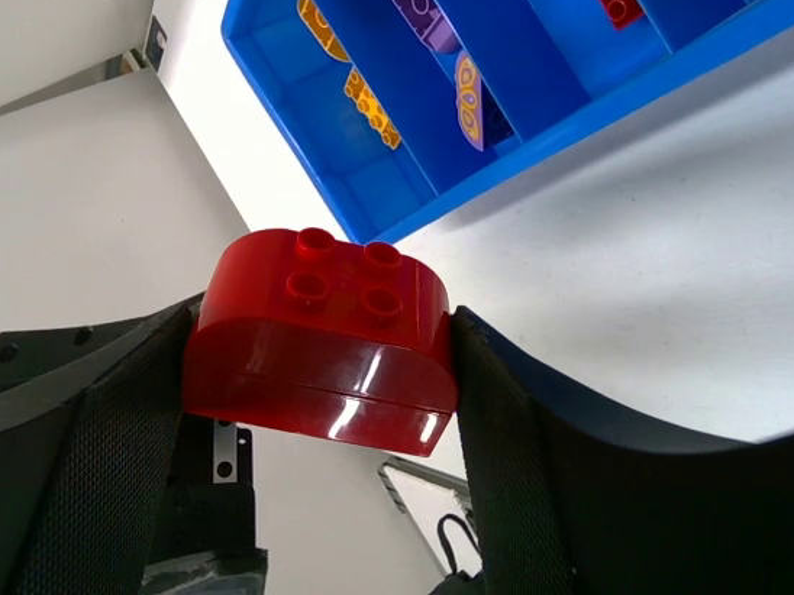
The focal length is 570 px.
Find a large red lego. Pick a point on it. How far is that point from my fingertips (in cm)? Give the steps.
Where the fingertips would meet: at (322, 319), depth ≈ 14.9 cm
Large red lego: at (319, 340), depth ≈ 12.2 cm
Forward = object depth - fingertip depth = 12.2 - 14.9 = -2.7 cm
Right of the fingertips ≈ 0.0 cm
Down from the fingertips ≈ 0.2 cm
Straight-line distance = sqrt(forward^2 + right^2 + down^2) = sqrt((-2.7)^2 + 0.0^2 + 0.2^2) = 2.7 cm
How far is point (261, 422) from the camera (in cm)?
13.8
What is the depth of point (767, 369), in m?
0.30
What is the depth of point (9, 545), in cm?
7.0
